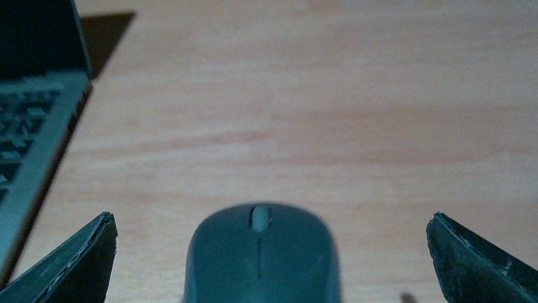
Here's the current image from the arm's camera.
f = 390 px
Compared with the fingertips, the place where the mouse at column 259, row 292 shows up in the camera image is lower.
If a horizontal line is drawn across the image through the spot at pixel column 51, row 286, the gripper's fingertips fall above it.
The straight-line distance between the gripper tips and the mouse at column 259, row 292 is 2.1 centimetres.
